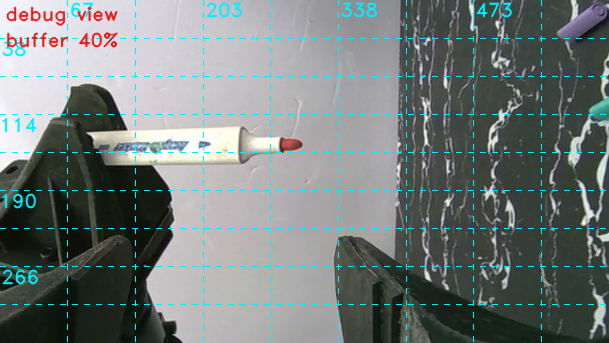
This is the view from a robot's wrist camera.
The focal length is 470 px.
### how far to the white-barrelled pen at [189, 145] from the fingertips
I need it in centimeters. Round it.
4 cm

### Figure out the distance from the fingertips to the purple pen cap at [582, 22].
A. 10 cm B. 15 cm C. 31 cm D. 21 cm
C.

